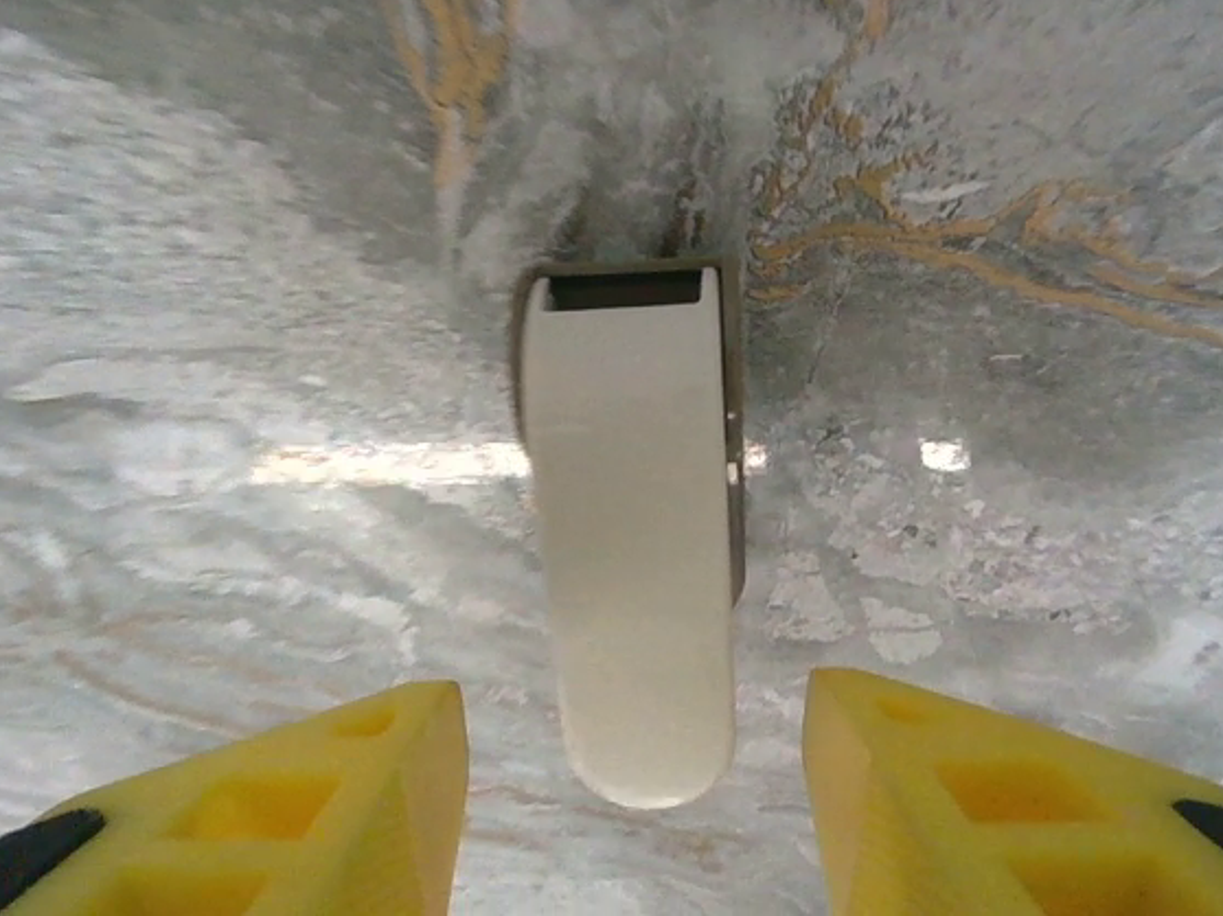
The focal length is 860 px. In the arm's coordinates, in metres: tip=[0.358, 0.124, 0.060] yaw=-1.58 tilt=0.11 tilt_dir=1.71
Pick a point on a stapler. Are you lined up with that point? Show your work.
Stapler: at (627, 544)
Spot straight below the gripper: (641, 661)
Error right in the image ≈ -0.002 m
Error up in the image ≈ 0.015 m
Image right, in the arm's axes = (cos(yaw), sin(yaw)) = (cos(-1.58), sin(-1.58)) = (-0.009, -1.000)
Image up, in the arm's axes = (-sin(yaw), cos(yaw)) = (1.000, -0.009)
Move = error right × image right + error up × image up = -0.002 × (-0.009, -1.000) + 0.015 × (1.000, -0.009) = (0.015, 0.002) m
Goal = tip + move = (0.358, 0.124) + (0.015, 0.002) = (0.373, 0.126) m
Length of the move = √(0.015² + 0.002²) = 0.015 m
Lined up (within 0.02 m)? 0.015 < 0.02, so yes
